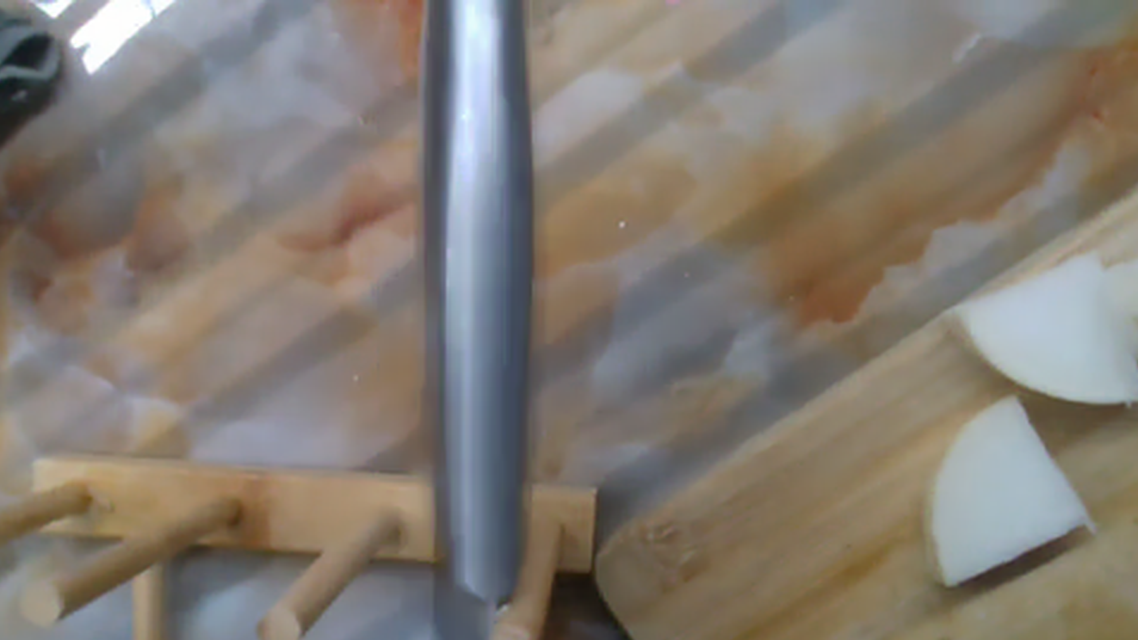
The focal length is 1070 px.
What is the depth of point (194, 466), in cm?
30.4
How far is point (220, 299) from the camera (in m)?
0.304
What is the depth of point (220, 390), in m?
0.308
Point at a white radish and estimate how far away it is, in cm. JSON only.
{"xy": [1005, 505], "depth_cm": 24.8}
